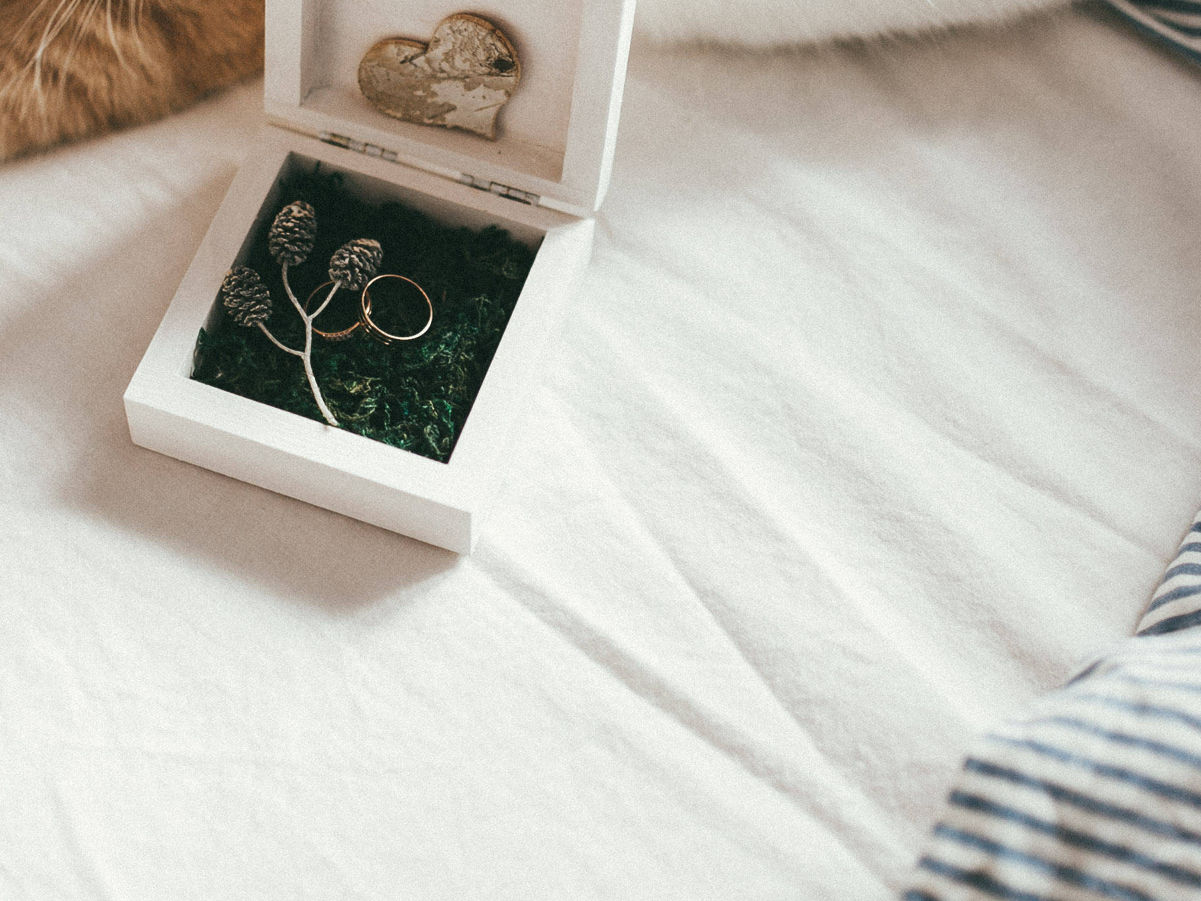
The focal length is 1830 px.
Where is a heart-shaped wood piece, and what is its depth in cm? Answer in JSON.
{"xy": [443, 75], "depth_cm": 43.1}
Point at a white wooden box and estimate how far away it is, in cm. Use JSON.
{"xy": [523, 180], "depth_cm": 43.7}
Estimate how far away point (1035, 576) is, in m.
0.418
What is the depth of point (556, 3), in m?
0.413
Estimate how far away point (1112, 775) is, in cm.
34.5
